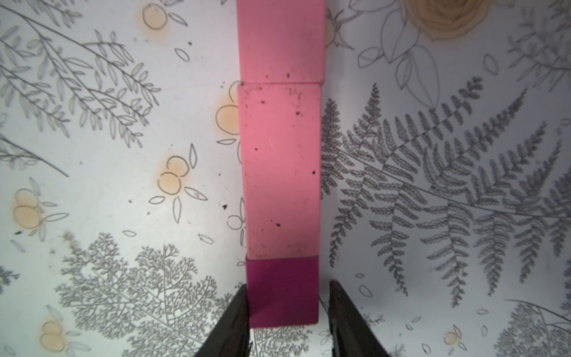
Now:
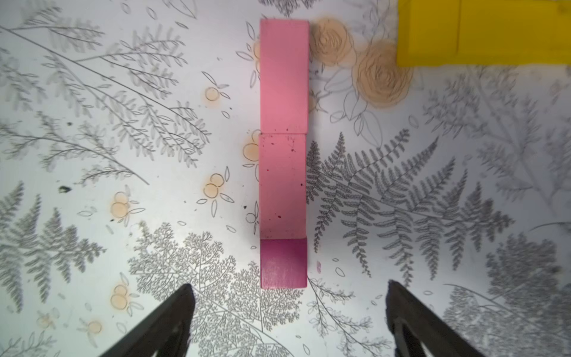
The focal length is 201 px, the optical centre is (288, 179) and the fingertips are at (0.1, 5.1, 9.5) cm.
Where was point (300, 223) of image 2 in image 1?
[311, 234]
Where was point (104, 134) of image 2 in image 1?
out of view
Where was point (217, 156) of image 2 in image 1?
[174, 128]
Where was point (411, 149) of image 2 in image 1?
[482, 110]
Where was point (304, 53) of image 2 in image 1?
out of view
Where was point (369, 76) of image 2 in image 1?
out of view
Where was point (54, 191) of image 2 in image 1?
out of view
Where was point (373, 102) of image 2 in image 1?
[429, 30]
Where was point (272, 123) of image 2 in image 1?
[261, 64]
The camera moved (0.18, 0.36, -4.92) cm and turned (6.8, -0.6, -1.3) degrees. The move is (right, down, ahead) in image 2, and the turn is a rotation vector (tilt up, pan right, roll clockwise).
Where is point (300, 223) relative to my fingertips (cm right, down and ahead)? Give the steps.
Same point in image 1: (311, 234)
Lens distortion: small
With the camera's turn undone = (311, 234) rotated by (-6.8, 0.6, 1.3) degrees = (313, 261)
Parallax in y = 261 − 223 = 38 px
Pixels from centre = 261 − 179 = 82 px
Depth = (focal length × move down − pixels from centre × move ahead) ÷ parallax = (201 × 0.36 − 82 × (-4.92)) ÷ 38 = (72.36 − (-403.44)) ÷ 38 = 475.8 ÷ 38 = 12.5 cm
Right of the camera ≈ 0.8 cm
Down from the camera ≈ 2.5 cm
Offset = (right, down, depth) − fingertips = (0.8, 2.5, 12.5) − (0.1, 5.1, 9.5) = (0.7, -2.6, 3.0) cm
Is that point where the fingertips would close? no
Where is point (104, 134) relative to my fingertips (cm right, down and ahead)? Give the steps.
Same point in image 1: out of view, so can't triangulate
Estimated depth ≈ 13.0 cm
Right of the camera = (x − centre x) × depth ÷ focal length = (104 − 288) × 13.0 ÷ 201 = -11.9 cm
Down from the camera = (y − centre y) × depth ÷ focal length = (134 − 179) × 13.0 ÷ 201 = -2.9 cm
Offset = (right, down, depth) − fingertips = (-11.9, -2.9, 13.0) − (0.1, 5.1, 9.5) = (-12.0, -8.0, 3.5) cm
Is that point where the fingertips would close? no
